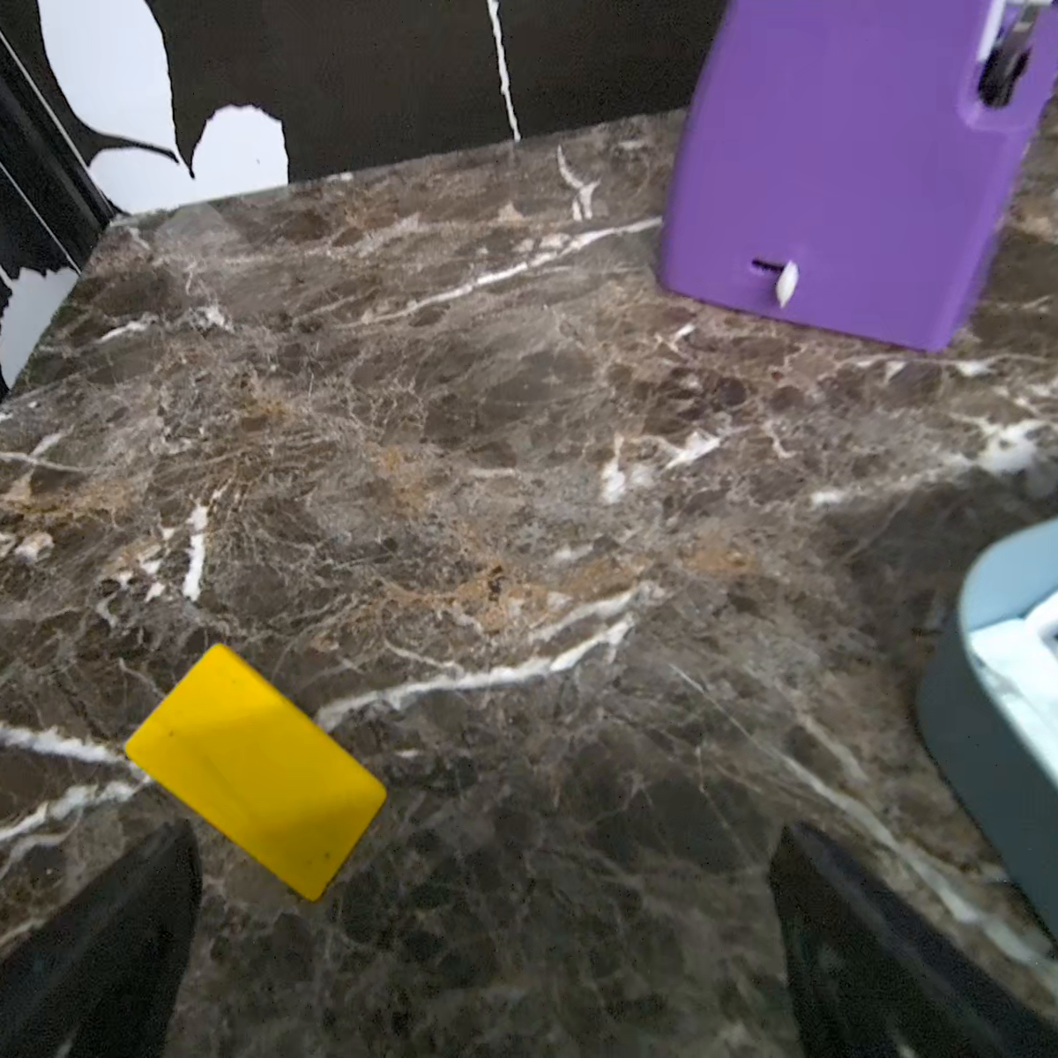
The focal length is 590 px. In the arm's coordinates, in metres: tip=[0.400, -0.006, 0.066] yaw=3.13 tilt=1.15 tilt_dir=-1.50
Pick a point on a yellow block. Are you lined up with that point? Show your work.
Yellow block: at (223, 743)
Where the gripper would land if lowered vertically: (510, 899)
Gap right in the picture ~ -0.061 m
Gap up in the picture ~ 0.026 m
Picture right, in the arm's axes = (cos(yaw), sin(yaw)) = (cos(3.13), sin(3.13)) = (-1.000, 0.012)
Picture up, in the arm's axes = (-sin(yaw), cos(yaw)) = (-0.012, -1.000)
Move = gap right * picture right + gap up * picture up = -0.061 * (-1.000, 0.012) + 0.026 * (-0.012, -1.000) = (0.061, -0.027) m
New position = tip + move = (0.400, -0.006) + (0.061, -0.027) = (0.461, -0.033) m
Distance to move = sqrt(0.061**2 + (-0.027)**2) = 0.067 m
Lined up (within 0.02 m)? 0.067 >= 0.02, so no
